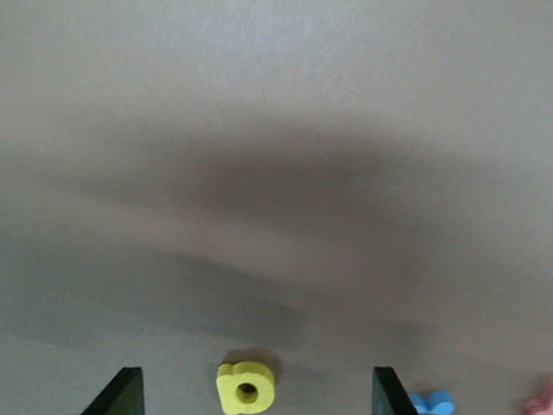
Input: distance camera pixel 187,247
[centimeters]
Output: 16.4cm.
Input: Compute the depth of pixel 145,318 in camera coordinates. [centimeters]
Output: 17.5cm.
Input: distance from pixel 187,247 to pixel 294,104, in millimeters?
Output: 70mm.
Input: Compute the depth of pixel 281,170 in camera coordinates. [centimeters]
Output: 15.4cm.
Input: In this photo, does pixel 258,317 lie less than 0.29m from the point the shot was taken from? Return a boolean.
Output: True
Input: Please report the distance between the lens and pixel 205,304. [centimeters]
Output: 17.2cm.
